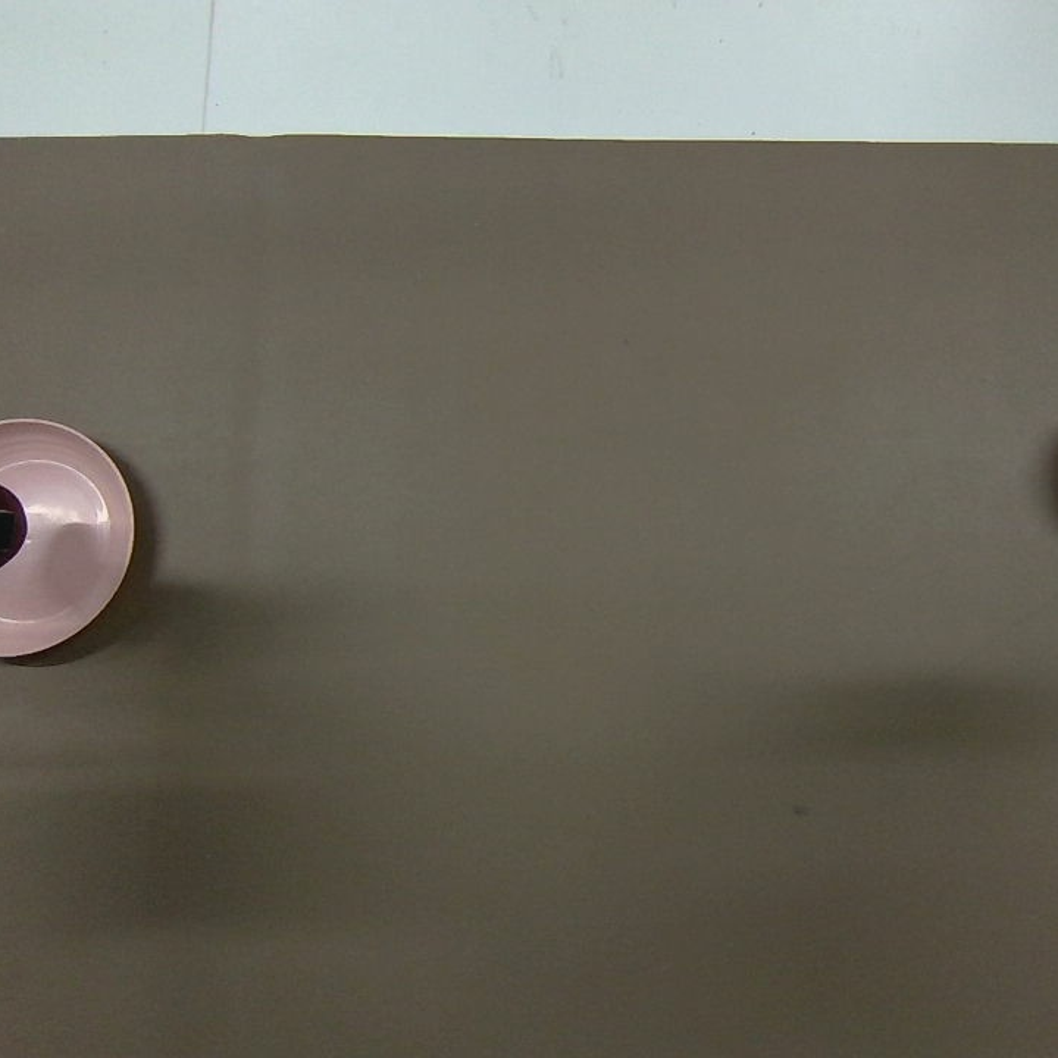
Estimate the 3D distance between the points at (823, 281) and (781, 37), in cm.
24.4
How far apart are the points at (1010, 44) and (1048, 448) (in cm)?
39.6
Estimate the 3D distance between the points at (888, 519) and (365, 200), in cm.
55.5
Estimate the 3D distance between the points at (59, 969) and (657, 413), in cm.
67.4
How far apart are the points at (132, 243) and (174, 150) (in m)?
0.095
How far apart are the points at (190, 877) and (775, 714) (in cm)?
50.2
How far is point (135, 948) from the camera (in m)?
0.816
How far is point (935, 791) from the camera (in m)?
0.855
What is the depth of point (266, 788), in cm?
84.7
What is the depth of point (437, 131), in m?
0.934
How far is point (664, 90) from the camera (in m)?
0.943
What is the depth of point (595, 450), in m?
0.890
